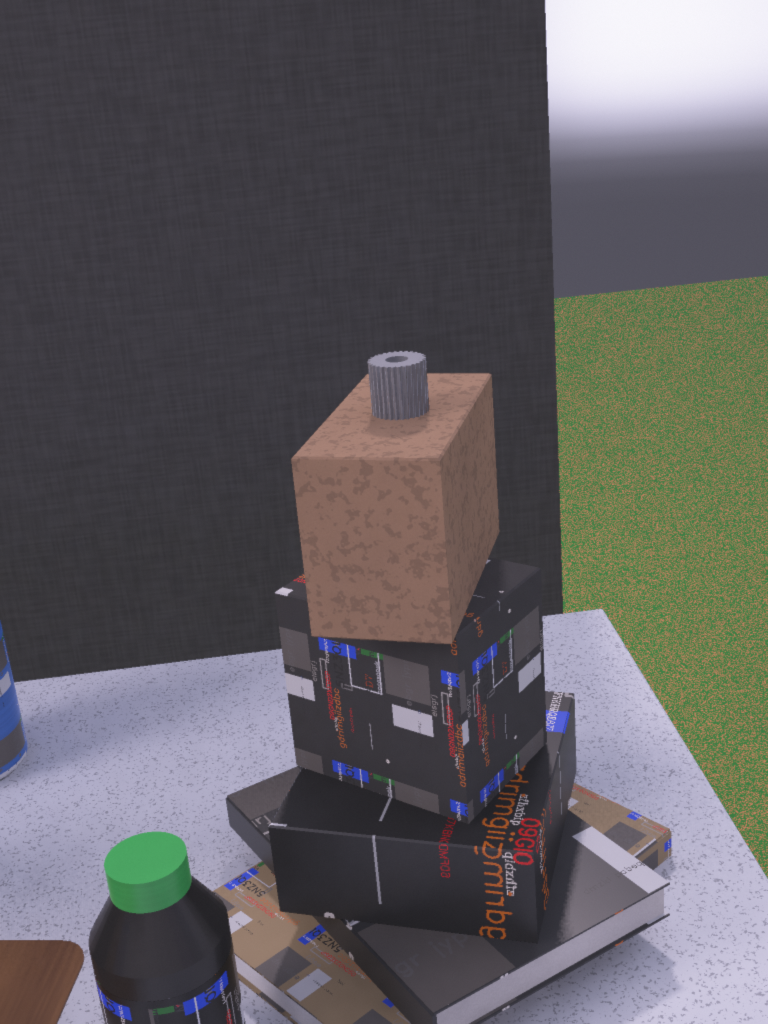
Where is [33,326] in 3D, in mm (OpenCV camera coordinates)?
(-246, -130, 888)

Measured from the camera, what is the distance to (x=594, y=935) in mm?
522

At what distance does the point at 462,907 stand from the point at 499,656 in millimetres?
103

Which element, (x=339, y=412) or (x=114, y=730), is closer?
(x=339, y=412)

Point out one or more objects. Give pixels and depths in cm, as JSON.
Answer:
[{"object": "gear", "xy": [398, 385], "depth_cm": 48.1}]

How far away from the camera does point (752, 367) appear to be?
3.990 m

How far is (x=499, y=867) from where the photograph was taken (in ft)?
1.636

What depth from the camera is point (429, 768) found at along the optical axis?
0.512 metres

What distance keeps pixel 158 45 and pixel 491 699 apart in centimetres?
53.2

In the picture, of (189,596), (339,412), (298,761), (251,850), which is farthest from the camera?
(189,596)

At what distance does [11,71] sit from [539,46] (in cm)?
35.0

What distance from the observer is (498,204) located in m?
0.893

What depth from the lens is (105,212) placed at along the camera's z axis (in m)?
0.865

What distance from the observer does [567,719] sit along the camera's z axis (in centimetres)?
57.9

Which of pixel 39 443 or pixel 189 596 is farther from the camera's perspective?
pixel 189 596

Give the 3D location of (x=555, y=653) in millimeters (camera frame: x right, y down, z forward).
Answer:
(107, 88, 790)

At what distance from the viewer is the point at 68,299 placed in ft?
2.900

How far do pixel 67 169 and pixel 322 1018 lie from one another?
0.585m
